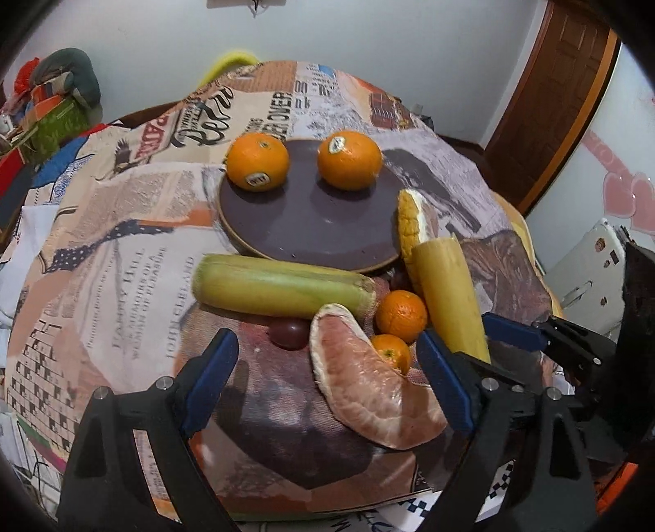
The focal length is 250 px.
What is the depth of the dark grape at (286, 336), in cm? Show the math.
True span ≈ 2.1 cm
Endpoints: (286, 350), (288, 317)
Apparent span = √((288 − 286)² + (350 − 317)²) = 33 px
Depth = focal length × true span / apparent span = 250 × 2.1 / 33 = 15.9 cm
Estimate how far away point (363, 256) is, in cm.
20.5
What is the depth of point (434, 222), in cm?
21.8
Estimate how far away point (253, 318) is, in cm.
16.0
